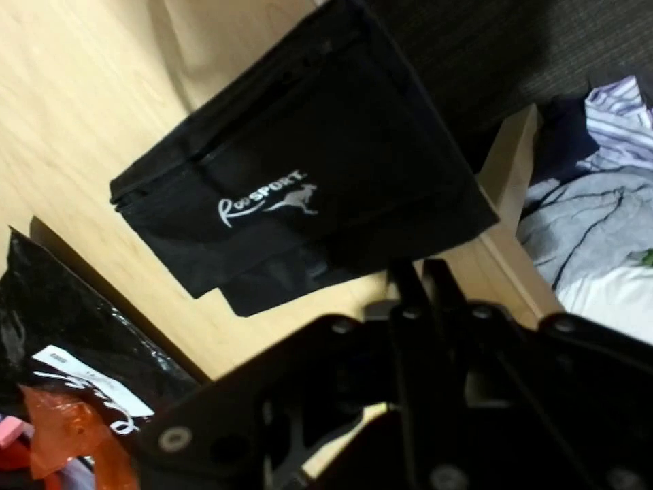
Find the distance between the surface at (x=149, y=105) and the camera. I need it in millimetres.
245 millimetres
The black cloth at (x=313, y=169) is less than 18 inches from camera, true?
yes
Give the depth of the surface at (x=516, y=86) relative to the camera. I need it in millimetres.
890 millimetres
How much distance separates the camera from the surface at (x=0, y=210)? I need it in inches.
14.4 inches
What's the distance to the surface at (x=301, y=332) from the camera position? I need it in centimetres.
12.0 centimetres
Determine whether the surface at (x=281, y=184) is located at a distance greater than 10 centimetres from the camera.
yes
